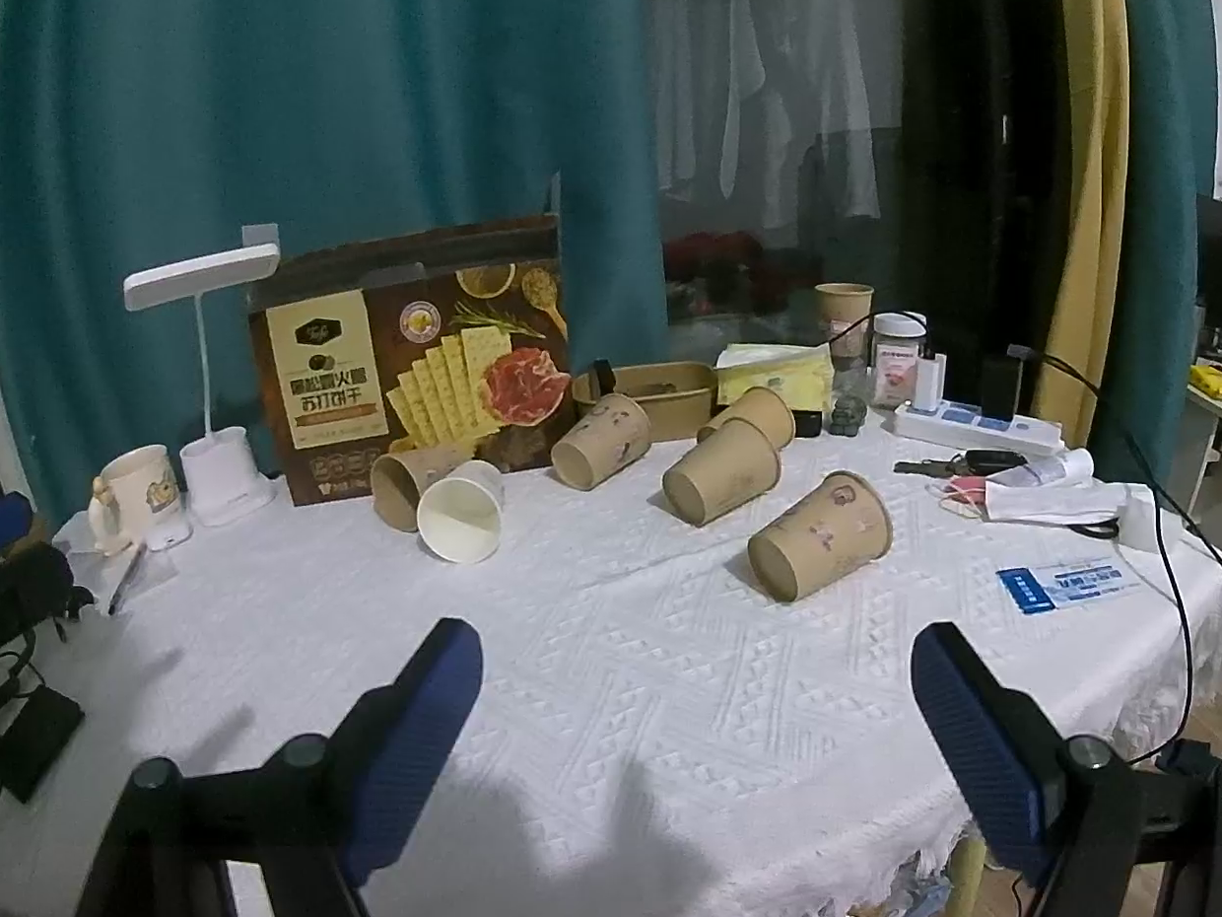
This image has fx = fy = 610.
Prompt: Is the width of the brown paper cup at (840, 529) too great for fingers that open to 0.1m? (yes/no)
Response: no

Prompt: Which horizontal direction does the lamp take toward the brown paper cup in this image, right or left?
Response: right

